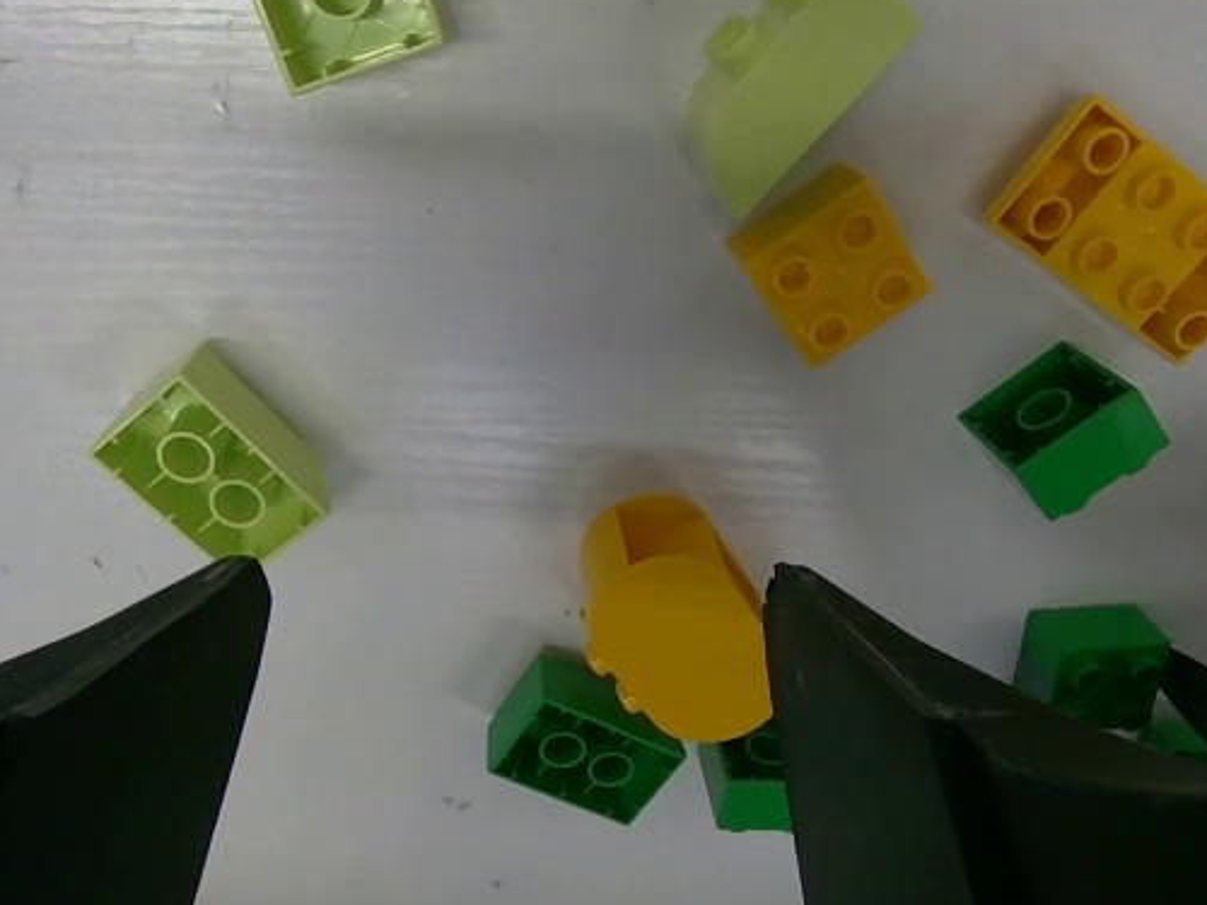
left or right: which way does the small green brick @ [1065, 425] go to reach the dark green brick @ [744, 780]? left
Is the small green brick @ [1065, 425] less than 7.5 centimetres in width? yes
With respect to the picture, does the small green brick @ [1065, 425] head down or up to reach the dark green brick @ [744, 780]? down
